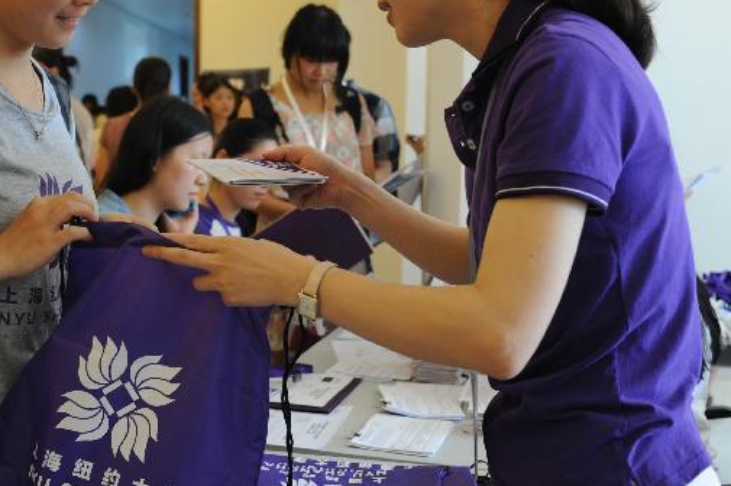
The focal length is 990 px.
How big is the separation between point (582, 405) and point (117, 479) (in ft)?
1.72

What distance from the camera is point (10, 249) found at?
1.12 m

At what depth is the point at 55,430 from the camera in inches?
45.0

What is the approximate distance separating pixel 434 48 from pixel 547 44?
7.54ft

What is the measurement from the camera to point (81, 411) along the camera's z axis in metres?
1.15

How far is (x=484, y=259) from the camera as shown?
99 centimetres

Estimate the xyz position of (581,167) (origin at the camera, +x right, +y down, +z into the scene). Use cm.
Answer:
(20, -7, 95)

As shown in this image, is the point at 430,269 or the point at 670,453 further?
the point at 430,269

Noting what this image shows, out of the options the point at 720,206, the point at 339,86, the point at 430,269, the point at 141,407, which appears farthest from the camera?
the point at 720,206

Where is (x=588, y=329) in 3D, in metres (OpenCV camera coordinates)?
(0.23, 0.09, 1.04)

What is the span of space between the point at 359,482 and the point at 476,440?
0.36 metres

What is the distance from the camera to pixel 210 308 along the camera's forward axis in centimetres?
115

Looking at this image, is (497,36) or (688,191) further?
(688,191)

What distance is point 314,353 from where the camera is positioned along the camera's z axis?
270cm

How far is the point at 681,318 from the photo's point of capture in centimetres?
109

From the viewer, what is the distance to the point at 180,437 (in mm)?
1124

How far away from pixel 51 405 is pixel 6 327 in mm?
141

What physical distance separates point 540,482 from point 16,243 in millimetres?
645

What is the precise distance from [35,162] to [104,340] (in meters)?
0.25

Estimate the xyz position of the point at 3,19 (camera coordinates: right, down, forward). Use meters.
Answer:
(-0.46, -0.28, 1.21)

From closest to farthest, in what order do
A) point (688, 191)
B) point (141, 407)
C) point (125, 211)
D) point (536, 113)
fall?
point (536, 113) → point (141, 407) → point (125, 211) → point (688, 191)

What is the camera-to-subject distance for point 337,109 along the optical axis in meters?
3.79

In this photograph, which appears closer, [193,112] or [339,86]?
[193,112]
